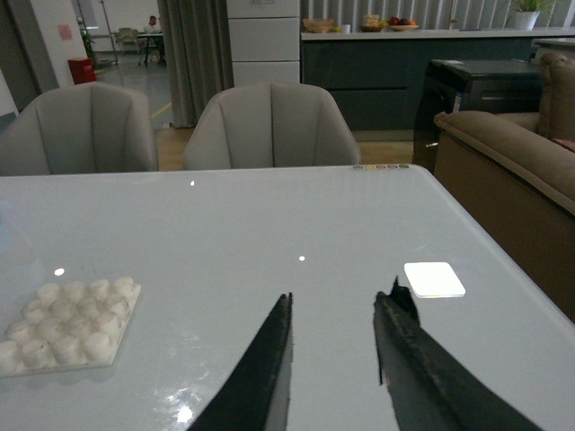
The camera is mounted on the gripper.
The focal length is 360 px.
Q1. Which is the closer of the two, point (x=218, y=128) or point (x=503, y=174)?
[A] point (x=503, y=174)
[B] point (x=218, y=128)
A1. B

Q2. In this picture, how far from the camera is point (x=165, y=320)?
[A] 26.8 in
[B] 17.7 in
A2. B

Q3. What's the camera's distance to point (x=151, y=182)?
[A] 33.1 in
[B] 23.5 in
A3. A

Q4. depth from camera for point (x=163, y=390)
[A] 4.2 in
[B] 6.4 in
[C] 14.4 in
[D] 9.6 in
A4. C

